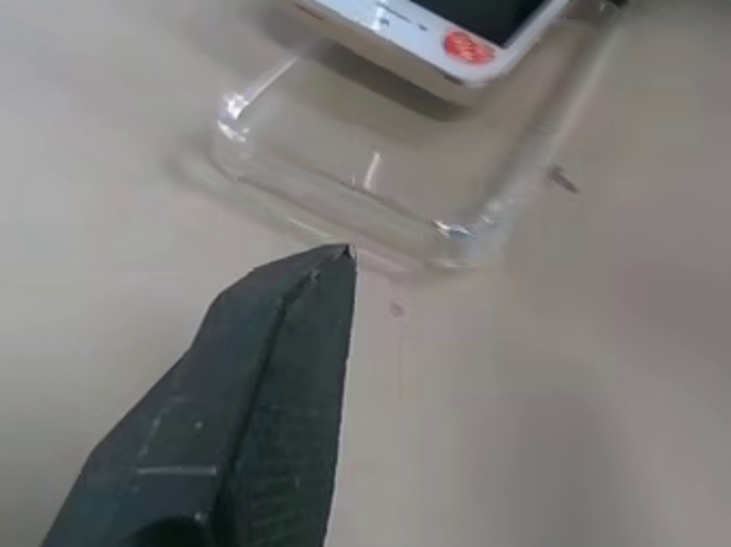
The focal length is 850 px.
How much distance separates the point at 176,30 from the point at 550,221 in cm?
8.6

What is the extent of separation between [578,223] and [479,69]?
0.04 meters

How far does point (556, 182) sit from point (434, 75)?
0.107 feet

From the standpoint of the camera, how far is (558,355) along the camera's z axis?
13.7 centimetres

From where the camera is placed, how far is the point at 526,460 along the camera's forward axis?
4.86 inches

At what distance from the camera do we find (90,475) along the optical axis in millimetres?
65

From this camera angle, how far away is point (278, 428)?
0.239 ft

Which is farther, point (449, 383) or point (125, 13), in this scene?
point (125, 13)

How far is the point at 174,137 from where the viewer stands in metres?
0.16

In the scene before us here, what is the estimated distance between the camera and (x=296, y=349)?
79 mm

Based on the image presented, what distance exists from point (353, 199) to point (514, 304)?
0.04 metres

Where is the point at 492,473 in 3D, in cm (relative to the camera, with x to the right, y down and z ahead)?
(1.9, 2.9, 12.2)

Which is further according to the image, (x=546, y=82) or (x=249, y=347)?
(x=546, y=82)

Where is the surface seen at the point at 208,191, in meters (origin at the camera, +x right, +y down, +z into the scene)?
(-0.027, -0.015, 0.152)

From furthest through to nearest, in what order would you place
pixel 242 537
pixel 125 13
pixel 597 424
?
pixel 125 13
pixel 597 424
pixel 242 537

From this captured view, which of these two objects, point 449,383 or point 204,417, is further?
point 449,383

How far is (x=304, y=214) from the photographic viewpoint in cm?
15.2

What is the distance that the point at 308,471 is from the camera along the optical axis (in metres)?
0.08

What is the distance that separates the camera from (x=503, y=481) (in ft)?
0.40

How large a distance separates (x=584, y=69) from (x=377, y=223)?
72 millimetres

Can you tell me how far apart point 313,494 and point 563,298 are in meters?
0.08

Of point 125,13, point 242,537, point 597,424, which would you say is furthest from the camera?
point 125,13

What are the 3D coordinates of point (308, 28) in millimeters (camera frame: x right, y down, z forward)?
(-12, -53, 185)
